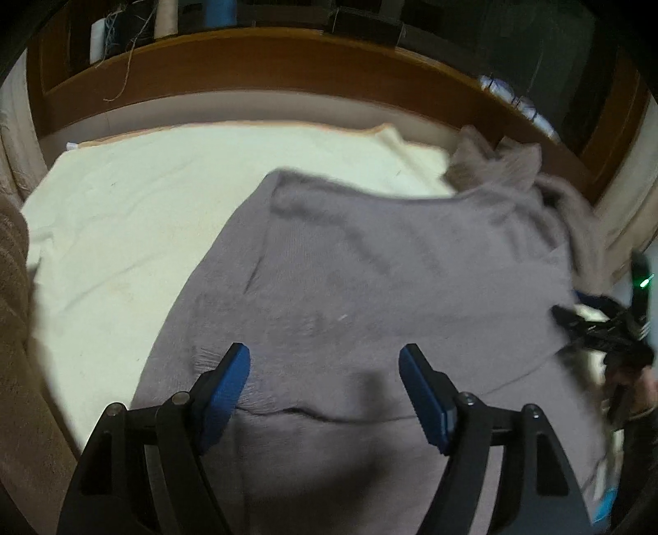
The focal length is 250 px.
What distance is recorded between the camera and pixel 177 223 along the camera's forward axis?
0.628ft

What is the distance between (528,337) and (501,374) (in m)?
0.061

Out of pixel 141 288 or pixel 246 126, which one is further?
pixel 246 126

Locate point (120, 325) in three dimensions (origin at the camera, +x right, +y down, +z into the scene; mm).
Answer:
(-142, 33, 132)

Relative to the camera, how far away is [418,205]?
249 millimetres

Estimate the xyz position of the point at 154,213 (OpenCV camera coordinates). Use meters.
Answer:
(-0.160, -0.062, 0.194)

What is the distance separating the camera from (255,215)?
6.81 inches

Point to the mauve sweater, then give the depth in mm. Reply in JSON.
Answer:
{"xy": [370, 280], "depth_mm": 183}

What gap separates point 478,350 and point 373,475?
4.75 inches

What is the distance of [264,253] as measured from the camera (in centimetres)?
17.4

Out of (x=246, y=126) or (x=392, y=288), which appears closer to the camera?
(x=392, y=288)

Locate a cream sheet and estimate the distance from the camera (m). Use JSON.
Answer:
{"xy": [136, 214], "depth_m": 0.190}

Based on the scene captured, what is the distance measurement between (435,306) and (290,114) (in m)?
0.346

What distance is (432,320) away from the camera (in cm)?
17.3

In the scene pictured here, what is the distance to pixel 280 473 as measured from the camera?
0.102 meters

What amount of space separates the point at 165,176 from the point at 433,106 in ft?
1.358

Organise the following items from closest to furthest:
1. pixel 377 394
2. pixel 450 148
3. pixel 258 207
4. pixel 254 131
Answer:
pixel 377 394 → pixel 258 207 → pixel 254 131 → pixel 450 148

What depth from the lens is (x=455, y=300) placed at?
0.614 ft

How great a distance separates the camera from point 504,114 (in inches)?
12.05
